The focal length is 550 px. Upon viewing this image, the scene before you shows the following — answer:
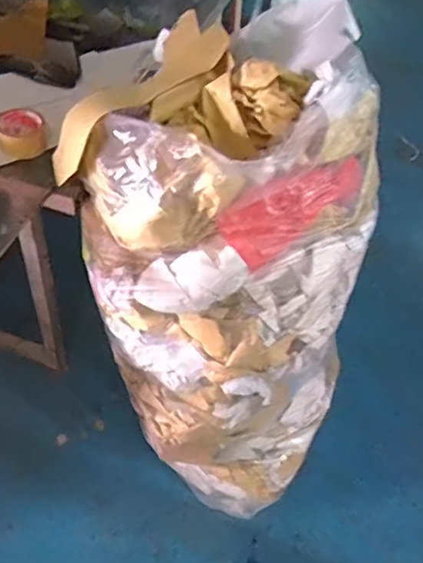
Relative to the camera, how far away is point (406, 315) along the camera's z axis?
1.558m

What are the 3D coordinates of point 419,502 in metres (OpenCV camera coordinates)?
(0.487, 0.522, 1.299)

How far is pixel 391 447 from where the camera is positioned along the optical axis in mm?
1364

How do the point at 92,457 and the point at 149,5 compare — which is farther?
the point at 149,5

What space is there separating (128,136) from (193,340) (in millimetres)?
374

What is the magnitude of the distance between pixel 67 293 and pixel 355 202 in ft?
2.397

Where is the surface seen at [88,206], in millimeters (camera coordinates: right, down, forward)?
(-214, -128, 948)

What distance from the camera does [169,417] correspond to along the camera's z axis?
43.92 inches

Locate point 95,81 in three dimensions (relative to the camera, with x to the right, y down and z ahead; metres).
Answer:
(-0.251, -0.425, 1.187)

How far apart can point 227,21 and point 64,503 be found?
206.0cm

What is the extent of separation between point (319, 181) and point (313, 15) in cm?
36.3

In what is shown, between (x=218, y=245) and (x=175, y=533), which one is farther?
(x=175, y=533)

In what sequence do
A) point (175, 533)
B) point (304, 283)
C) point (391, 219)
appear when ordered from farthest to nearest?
1. point (391, 219)
2. point (175, 533)
3. point (304, 283)

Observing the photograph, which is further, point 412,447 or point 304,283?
point 412,447

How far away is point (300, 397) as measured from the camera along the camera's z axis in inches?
49.14

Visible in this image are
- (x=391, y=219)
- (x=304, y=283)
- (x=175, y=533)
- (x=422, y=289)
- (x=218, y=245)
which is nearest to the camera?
(x=218, y=245)

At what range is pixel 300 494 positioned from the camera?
125.3 centimetres

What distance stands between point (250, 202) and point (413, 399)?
34.10 inches

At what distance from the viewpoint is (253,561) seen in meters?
1.175

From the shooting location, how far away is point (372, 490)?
130.4 centimetres

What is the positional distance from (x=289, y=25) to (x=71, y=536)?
1126 millimetres

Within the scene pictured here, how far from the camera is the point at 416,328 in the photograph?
1555 mm

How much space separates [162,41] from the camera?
1.087 m
